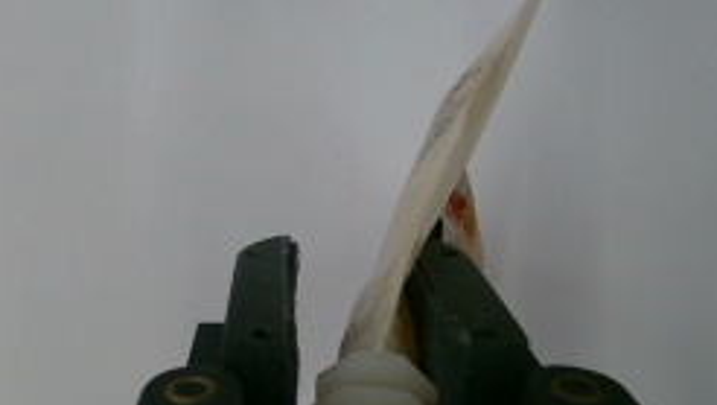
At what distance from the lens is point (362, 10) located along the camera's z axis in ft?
0.858

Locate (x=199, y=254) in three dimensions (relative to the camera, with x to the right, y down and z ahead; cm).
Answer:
(-6.6, 2.2, 25.5)

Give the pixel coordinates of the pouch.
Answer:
(473, 109)

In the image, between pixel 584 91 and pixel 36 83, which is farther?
pixel 36 83

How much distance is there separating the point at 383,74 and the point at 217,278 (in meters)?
0.105

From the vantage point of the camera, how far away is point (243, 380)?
0.077 m

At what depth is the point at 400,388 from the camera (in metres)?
0.084

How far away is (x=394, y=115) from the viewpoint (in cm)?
25.3

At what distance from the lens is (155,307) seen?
25.5cm

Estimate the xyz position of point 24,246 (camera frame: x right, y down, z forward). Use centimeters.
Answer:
(-14.9, 1.9, 26.6)

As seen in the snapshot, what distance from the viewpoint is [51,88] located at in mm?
276

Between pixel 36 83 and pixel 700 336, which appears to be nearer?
pixel 700 336

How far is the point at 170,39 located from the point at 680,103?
199 mm

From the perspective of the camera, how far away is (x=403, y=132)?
252 millimetres

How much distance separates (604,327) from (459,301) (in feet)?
0.529

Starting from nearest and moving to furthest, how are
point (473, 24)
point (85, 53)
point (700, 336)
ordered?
point (700, 336) → point (473, 24) → point (85, 53)

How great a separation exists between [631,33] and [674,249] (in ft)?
0.260

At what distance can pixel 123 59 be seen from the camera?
0.273 metres
